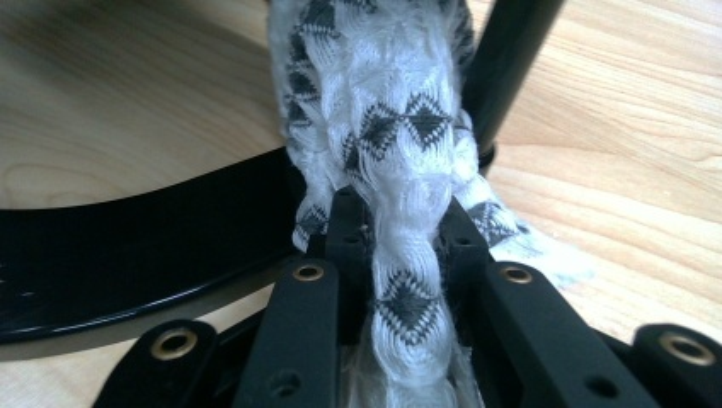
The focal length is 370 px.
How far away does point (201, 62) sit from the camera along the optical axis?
0.16 metres

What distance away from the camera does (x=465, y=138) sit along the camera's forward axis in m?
0.09

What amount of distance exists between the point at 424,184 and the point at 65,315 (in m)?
0.10

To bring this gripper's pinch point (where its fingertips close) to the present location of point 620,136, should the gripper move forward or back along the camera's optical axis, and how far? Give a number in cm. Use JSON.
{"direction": "forward", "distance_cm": 4.5}

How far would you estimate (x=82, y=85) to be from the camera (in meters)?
0.15

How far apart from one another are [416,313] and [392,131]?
0.123 feet

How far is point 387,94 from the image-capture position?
0.268ft

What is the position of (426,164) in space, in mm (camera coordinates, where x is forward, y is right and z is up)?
(77, 14, 9)

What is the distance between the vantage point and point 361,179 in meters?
0.09

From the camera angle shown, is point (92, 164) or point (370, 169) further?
point (92, 164)

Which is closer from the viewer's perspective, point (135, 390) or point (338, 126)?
point (135, 390)

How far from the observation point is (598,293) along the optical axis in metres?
0.12

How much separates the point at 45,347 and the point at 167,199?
0.163 ft

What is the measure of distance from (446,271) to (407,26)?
0.06 metres

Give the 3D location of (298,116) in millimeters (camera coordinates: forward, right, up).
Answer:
(98, -16, 24)

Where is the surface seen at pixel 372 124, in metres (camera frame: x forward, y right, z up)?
(0.081, 0.003, 0.018)

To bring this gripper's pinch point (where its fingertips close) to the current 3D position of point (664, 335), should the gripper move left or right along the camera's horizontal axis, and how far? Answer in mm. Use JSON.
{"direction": "right", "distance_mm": 40}

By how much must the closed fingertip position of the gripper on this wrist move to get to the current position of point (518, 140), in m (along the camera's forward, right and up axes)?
(0.038, 0.056, 0.035)

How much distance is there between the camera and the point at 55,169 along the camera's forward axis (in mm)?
126

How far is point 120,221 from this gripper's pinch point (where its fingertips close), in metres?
0.08

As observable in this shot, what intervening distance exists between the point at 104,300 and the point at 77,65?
0.381ft

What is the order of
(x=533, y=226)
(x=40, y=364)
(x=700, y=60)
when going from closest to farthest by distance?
(x=40, y=364) → (x=533, y=226) → (x=700, y=60)

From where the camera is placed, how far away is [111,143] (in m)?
0.13

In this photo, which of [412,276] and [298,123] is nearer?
[412,276]

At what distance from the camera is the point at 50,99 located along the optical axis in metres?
0.14

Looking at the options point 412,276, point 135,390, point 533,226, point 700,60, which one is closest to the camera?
point 135,390

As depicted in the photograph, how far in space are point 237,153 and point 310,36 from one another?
0.06 m
